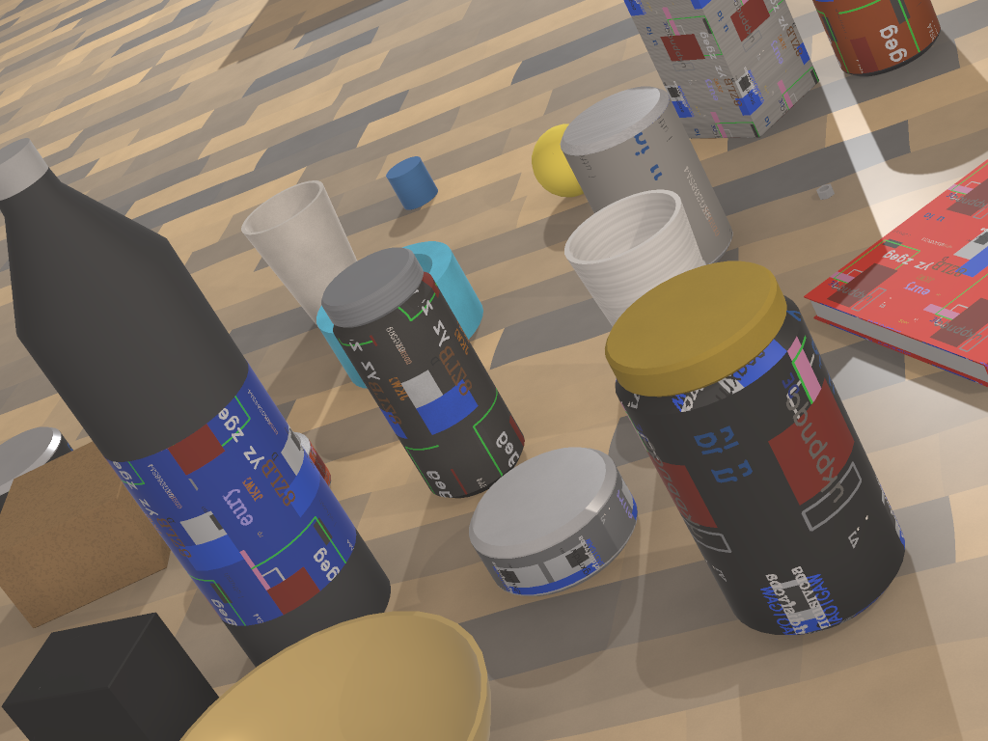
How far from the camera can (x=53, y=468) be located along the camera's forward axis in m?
1.160

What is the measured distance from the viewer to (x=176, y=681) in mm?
915

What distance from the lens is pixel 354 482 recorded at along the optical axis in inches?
42.30

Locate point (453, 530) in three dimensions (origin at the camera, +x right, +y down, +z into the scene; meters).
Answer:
(-0.023, 0.090, 0.973)

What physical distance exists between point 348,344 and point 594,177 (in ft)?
0.678

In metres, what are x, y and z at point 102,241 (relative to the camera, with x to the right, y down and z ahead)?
(-0.188, -0.062, 0.827)

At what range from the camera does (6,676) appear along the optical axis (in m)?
1.080

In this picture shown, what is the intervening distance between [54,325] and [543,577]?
0.270 metres

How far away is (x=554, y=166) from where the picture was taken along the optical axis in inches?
49.03

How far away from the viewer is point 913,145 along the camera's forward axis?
1094mm

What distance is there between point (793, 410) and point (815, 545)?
0.064 meters

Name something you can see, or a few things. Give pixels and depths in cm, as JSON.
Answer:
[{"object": "cup", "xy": [301, 241], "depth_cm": 124.8}]

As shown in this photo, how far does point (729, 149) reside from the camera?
1219mm

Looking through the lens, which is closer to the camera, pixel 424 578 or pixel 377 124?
pixel 424 578

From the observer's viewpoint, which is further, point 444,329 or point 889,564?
point 444,329

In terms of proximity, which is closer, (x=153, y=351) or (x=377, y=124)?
(x=153, y=351)

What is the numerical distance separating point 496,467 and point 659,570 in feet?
0.526

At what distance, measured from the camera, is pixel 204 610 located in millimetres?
1032
